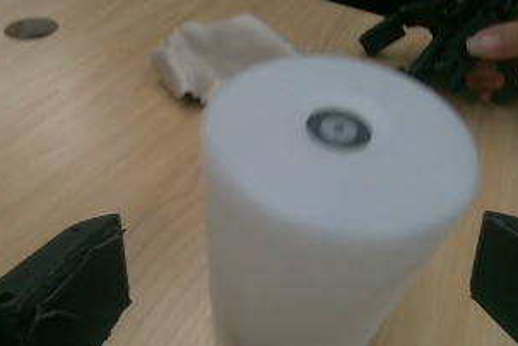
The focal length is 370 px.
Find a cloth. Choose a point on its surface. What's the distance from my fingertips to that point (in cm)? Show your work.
Where the fingertips would meet: pixel (291, 230), depth ~ 11.4 cm
Cloth: pixel (206, 52), depth ~ 30.7 cm
Ahead = object depth - fingertip depth = 30.7 - 11.4 = 19.3 cm
Right of the fingertips ~ -5.5 cm
Down from the fingertips ~ -13.5 cm
Distance = sqrt(ahead**2 + right**2 + down**2) = sqrt(19.3**2 + (-5.5)**2 + (-13.5)**2) = 24.2 cm
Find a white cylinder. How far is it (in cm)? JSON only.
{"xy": [339, 151], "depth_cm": 10.8}
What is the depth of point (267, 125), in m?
0.11
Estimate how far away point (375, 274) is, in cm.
11.0
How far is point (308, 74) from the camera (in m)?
0.13
